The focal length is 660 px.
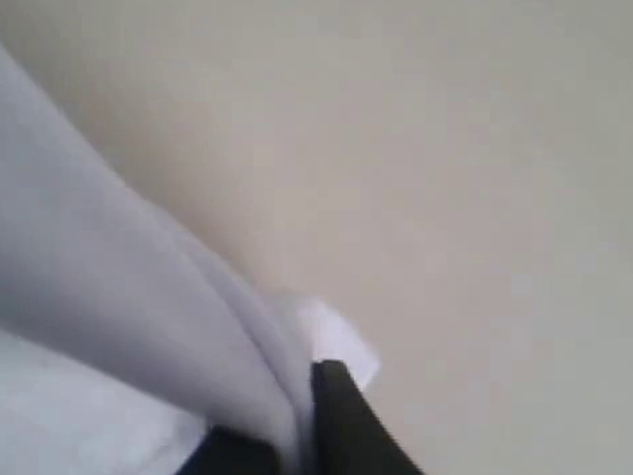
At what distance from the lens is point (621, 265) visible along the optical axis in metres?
0.25

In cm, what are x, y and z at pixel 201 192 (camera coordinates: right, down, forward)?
(-4.4, -1.7, 25.0)

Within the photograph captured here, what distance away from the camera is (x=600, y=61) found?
0.26 m

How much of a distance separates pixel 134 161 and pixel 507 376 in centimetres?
16.1

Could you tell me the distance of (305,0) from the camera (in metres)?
0.26

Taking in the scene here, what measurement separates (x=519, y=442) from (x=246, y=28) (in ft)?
0.61

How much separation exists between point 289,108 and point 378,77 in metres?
0.04

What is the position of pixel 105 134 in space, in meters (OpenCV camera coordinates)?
(-0.081, -0.039, 0.251)

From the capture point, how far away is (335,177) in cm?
25.2

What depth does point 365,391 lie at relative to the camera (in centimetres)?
24.3

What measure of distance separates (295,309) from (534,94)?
0.406 ft

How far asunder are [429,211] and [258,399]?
0.540 feet

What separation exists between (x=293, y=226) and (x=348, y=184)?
0.03 metres

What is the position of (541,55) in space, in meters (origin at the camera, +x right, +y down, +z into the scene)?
(0.087, -0.071, 0.261)

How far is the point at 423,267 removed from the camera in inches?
9.83

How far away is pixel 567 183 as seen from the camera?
0.838 ft

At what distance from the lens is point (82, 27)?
0.840 feet

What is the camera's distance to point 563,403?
246mm
